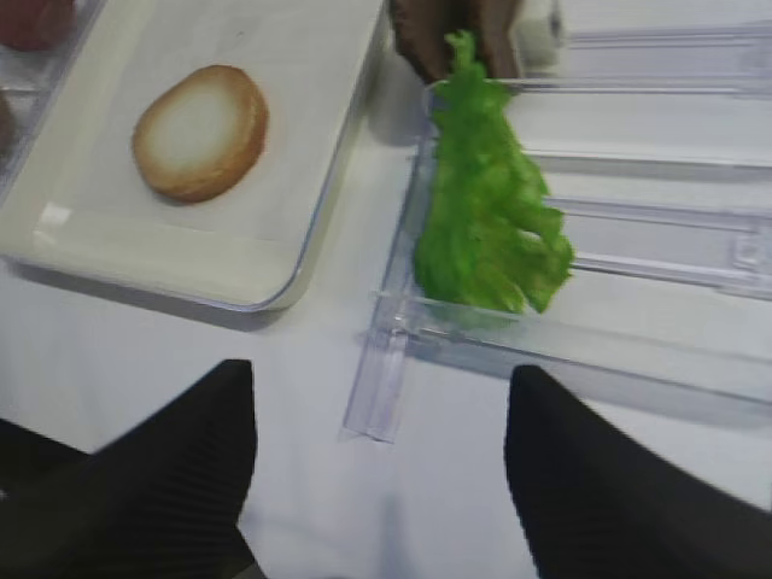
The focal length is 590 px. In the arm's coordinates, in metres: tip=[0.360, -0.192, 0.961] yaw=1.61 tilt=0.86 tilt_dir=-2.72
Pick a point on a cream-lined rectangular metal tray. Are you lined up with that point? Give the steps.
Cream-lined rectangular metal tray: pixel (79, 211)
Spot straight below the gripper: (529, 459)
Offset right in the picture: about -0.295 m
Offset up in the picture: about 0.177 m
Picture right, in the arm's axes = (cos(yaw), sin(yaw)) = (cos(1.61), sin(1.61)) = (-0.039, 0.999)
Picture up, in the arm's axes = (-sin(yaw), cos(yaw)) = (-0.999, -0.039)
Move = offset right * picture right + offset up * picture up = -0.295 * (-0.039, 0.999) + 0.177 * (-0.999, -0.039) = (-0.165, -0.302) m
New position = tip + move = (0.360, -0.192) + (-0.165, -0.302) = (0.195, -0.494) m
Distance to move = sqrt((-0.165)^2 + (-0.302)^2) = 0.344 m
Lined up (within 0.02 m)? 0.344 >= 0.02, so no
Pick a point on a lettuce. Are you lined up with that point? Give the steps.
Lettuce: pixel (495, 250)
Spot straight below the gripper: (529, 459)
Offset right in the picture: about 0.002 m
Offset up in the picture: about 0.079 m
Picture right, in the arm's axes = (cos(yaw), sin(yaw)) = (cos(1.61), sin(1.61)) = (-0.039, 0.999)
Picture up, in the arm's axes = (-sin(yaw), cos(yaw)) = (-0.999, -0.039)
Move = offset right * picture right + offset up * picture up = 0.002 * (-0.039, 0.999) + 0.079 * (-0.999, -0.039) = (-0.079, -0.001) m
New position = tip + move = (0.360, -0.192) + (-0.079, -0.001) = (0.281, -0.193) m
Distance to move = sqrt((-0.079)^2 + (-0.001)^2) = 0.079 m
Lined up (within 0.02 m)? 0.079 >= 0.02, so no
